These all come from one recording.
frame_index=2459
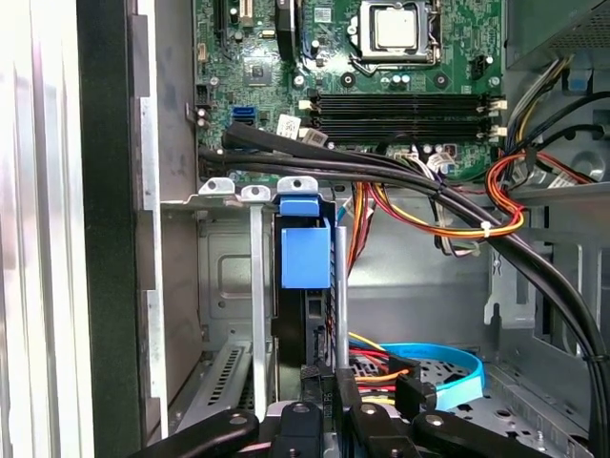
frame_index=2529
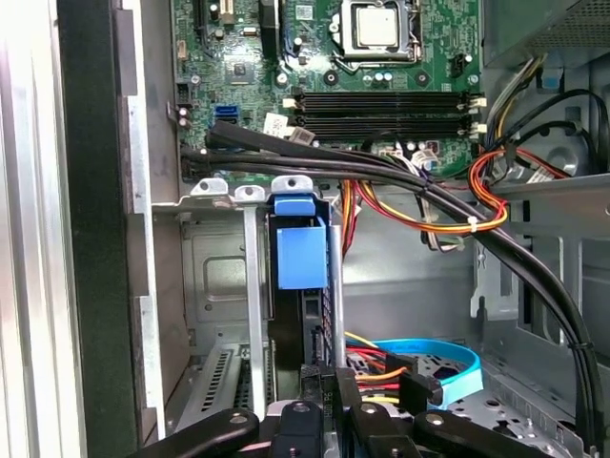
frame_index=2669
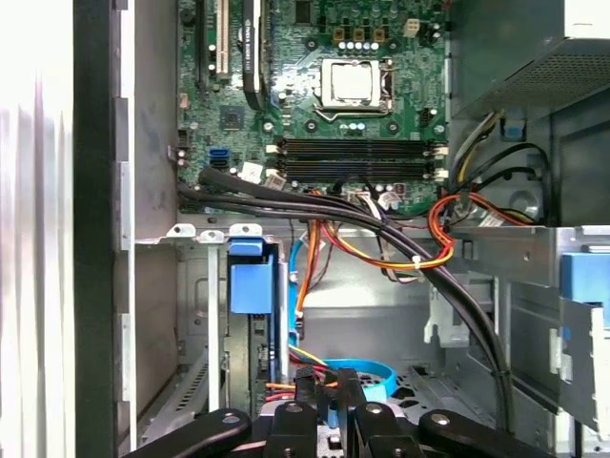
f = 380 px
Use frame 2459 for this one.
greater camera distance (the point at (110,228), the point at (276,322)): point at (276,322)
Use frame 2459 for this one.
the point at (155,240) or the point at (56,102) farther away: point at (56,102)
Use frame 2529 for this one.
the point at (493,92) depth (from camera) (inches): 13
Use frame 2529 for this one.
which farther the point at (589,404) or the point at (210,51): point at (210,51)
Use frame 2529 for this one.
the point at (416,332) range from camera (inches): 13
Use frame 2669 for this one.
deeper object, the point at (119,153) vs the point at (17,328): point at (17,328)
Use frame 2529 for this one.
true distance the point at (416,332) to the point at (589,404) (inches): 6
